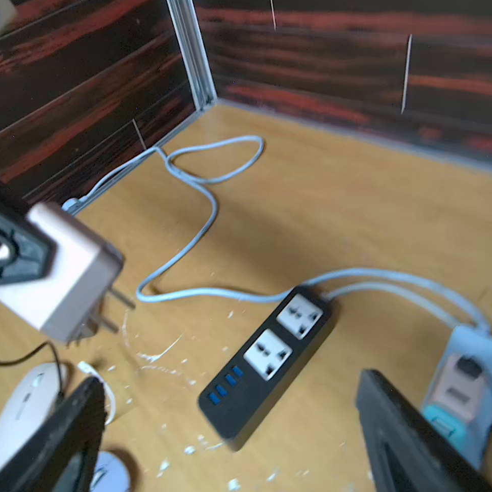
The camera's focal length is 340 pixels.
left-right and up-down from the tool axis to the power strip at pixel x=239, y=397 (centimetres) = 1 to the right; 20 down
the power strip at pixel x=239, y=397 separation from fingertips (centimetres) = 25
